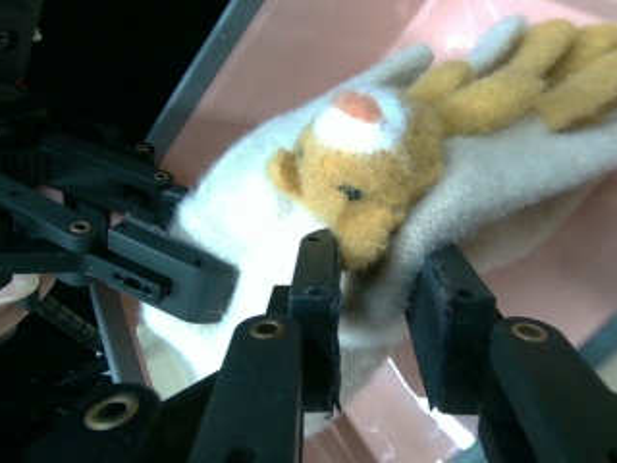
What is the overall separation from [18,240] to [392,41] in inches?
8.04

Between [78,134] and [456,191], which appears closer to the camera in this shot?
[456,191]

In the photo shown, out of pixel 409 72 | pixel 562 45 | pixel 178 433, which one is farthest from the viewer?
pixel 409 72

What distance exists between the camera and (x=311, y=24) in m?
0.21

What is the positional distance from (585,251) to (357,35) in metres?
0.15

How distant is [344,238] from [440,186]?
2.4 centimetres

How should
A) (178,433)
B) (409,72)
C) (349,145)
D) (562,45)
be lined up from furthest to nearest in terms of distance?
(409,72)
(562,45)
(349,145)
(178,433)

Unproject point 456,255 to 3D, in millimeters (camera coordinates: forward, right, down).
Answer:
(87, 31, 5)

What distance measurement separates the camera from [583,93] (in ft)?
0.36

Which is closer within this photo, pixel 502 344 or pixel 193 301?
pixel 502 344

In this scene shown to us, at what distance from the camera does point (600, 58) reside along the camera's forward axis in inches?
4.82

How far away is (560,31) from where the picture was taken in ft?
0.42

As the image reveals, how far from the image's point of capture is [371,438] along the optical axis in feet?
0.64

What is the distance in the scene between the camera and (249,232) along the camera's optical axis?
13.4cm

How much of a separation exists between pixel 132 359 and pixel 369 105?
159 millimetres

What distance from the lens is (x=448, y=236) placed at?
9.1cm

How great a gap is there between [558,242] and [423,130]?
0.11m

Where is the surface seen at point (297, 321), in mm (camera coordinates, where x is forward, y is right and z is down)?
(71, -2, 15)

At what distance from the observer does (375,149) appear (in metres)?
0.09

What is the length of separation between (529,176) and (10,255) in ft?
0.45

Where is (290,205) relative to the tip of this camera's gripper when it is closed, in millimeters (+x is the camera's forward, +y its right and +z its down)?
(5, -20, -14)

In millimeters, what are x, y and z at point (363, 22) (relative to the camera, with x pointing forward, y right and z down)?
(219, 29, -111)

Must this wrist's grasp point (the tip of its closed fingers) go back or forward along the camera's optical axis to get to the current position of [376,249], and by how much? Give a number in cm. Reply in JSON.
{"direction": "back", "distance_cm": 2.0}

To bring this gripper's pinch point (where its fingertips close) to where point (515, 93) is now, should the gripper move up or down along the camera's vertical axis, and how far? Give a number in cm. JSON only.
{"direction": "up", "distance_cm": 4.0}

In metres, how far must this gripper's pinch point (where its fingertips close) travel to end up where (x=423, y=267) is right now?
0.02

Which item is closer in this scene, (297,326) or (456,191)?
(297,326)

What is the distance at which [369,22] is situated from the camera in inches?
8.69
